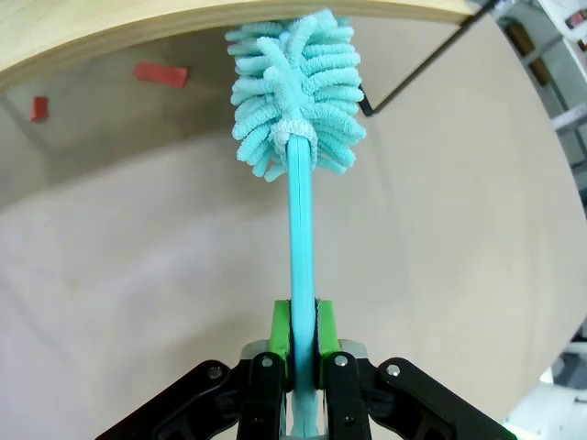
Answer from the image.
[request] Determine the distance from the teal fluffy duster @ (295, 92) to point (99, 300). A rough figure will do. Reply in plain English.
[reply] About 205 mm, straight-line.
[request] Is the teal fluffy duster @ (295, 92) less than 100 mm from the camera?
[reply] No
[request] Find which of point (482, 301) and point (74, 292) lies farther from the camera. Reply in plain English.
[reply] Looks like point (482, 301).
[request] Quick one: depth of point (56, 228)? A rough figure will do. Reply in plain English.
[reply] Around 215 mm.
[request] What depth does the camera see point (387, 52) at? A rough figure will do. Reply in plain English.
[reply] Depth: 353 mm.
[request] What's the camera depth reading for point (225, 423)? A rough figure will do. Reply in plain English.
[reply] Somewhere near 97 mm.
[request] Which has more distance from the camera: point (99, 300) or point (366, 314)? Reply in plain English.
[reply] Point (366, 314) lies farther out.
